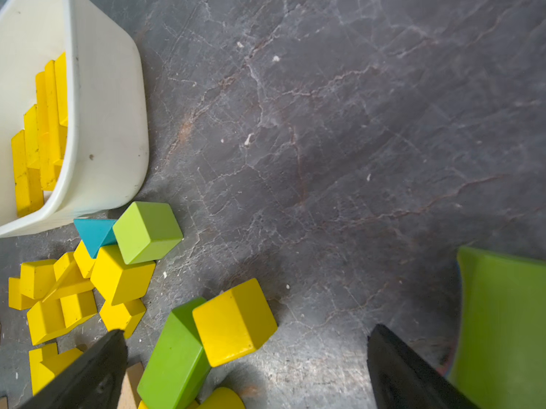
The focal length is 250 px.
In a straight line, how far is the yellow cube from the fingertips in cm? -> The distance from the fingertips to the yellow cube is 2.9 cm.
